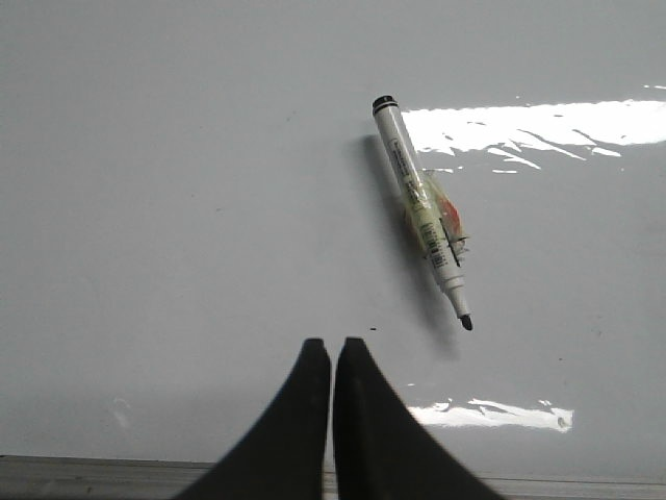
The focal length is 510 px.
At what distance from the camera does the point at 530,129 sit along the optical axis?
30.9cm

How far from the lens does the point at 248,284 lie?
0.918 ft

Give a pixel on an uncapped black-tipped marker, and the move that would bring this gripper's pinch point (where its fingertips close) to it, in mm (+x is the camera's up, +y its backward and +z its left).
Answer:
(418, 208), offset (44, -152, -45)

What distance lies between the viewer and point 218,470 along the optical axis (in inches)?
2.62

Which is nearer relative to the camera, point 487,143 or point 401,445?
point 401,445

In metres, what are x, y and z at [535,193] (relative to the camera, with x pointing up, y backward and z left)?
(0.021, -0.297, -0.116)

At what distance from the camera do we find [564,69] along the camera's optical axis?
12.69 inches

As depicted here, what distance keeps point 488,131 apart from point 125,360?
0.240m

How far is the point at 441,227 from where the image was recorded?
266 mm

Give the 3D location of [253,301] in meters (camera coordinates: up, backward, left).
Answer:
(-0.039, -0.277, 0.043)

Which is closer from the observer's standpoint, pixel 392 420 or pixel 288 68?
pixel 392 420

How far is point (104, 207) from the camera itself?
11.59 inches

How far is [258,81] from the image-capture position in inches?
12.69

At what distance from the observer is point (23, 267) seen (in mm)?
282

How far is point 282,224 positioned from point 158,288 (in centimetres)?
7.5

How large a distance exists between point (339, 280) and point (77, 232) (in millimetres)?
149

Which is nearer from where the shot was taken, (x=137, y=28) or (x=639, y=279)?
(x=639, y=279)

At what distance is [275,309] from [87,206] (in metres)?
0.124
